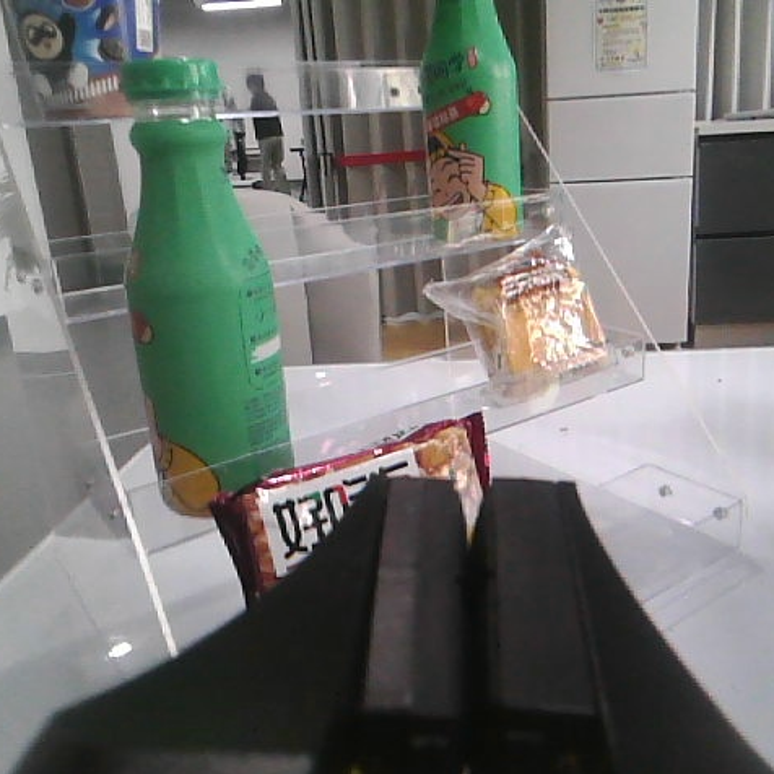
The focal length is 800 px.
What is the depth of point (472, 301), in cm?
50.6
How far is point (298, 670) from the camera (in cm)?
7.1
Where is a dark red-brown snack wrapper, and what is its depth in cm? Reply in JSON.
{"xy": [270, 521], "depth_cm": 34.5}
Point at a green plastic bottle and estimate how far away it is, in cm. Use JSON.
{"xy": [199, 280], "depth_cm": 35.3}
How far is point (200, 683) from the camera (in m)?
0.068
